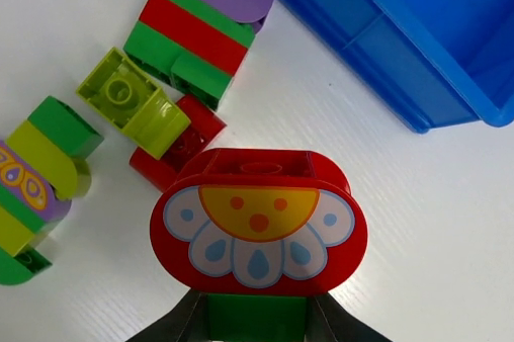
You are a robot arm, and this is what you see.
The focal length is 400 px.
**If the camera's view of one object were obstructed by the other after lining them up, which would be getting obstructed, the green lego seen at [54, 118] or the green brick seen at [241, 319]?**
the green lego

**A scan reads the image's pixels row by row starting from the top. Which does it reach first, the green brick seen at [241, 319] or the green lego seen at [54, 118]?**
the green lego

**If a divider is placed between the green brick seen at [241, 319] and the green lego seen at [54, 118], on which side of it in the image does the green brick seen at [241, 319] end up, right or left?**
right

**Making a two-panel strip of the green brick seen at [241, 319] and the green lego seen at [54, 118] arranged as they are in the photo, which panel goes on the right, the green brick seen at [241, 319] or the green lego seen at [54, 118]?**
the green brick

